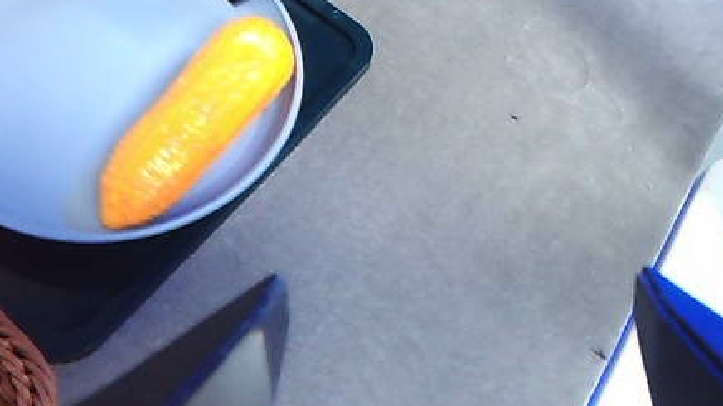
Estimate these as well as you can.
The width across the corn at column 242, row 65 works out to 4.3 cm.
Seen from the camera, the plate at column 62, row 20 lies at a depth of 44.5 cm.
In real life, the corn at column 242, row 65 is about 14.1 cm long.
